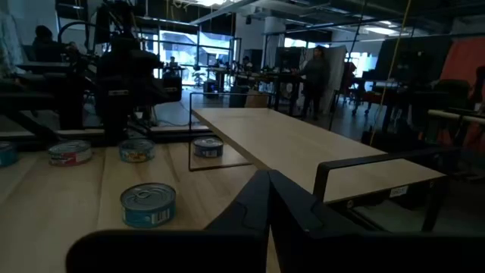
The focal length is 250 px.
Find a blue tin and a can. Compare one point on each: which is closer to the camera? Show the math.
Blue tin: pixel (137, 149), depth ≈ 59.4 cm
Can: pixel (148, 198), depth ≈ 38.6 cm
Comparison: 38.6 < 59.4
Answer: can
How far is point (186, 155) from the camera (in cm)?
65.2
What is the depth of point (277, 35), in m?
4.07
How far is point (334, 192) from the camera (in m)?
0.22
